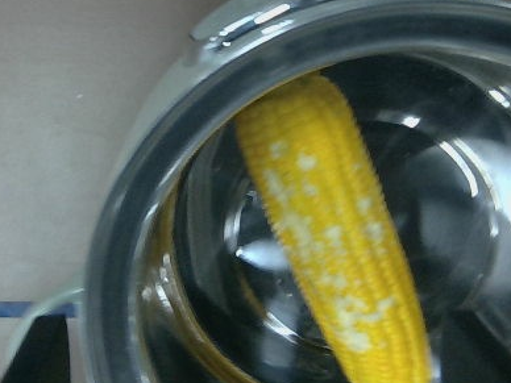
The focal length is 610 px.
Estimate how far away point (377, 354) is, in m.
0.265
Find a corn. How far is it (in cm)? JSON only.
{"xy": [308, 165], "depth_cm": 24.9}
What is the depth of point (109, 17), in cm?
33.3
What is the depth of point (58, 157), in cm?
34.9
